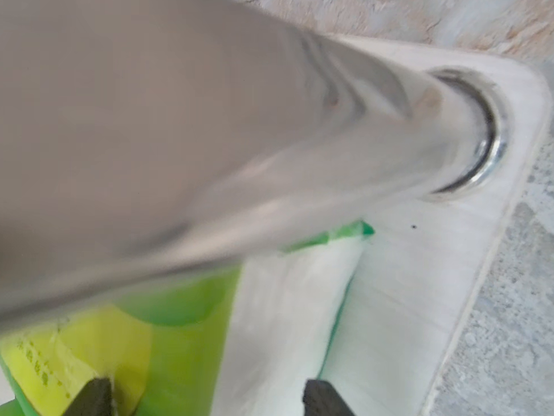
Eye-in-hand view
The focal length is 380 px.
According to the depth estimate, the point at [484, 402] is 17 centimeters from the camera.
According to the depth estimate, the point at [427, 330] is 12 centimeters from the camera.
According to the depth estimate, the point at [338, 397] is 9 centimeters from the camera.
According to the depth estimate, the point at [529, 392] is 16 centimeters from the camera.
